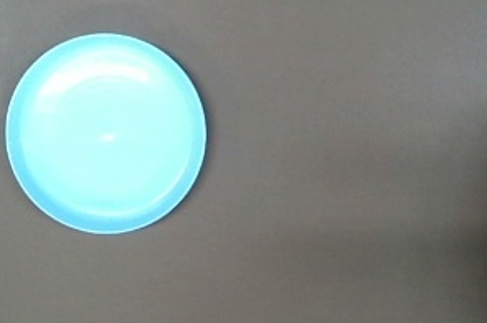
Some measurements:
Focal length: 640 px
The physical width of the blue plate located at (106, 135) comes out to 18.7 centimetres.
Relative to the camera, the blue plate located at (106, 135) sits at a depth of 60.6 centimetres.
